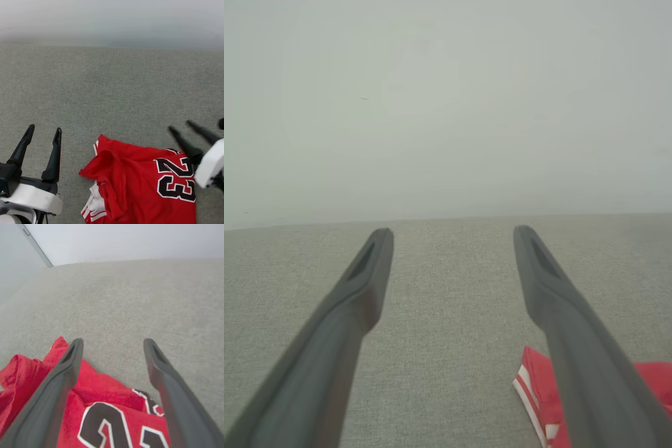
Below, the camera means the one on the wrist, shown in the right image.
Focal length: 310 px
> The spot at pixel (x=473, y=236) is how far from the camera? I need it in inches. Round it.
around 17 inches
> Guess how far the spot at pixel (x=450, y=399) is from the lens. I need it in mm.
around 237 millimetres
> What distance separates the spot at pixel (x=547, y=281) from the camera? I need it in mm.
around 80 millimetres
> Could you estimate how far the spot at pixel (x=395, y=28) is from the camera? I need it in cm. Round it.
around 51 centimetres
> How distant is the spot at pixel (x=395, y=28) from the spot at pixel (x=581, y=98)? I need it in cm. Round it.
around 38 centimetres
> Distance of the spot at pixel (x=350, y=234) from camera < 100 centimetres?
yes
